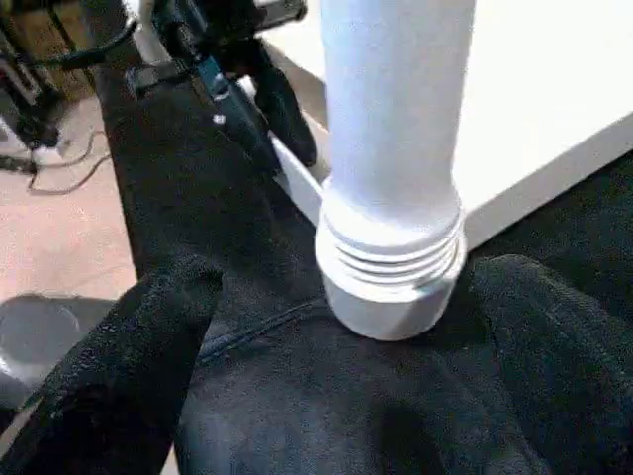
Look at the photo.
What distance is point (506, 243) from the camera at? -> Roughly 22.1 cm.
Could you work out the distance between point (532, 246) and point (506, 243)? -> Roughly 1.3 cm.
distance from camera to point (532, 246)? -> Roughly 21.7 cm.
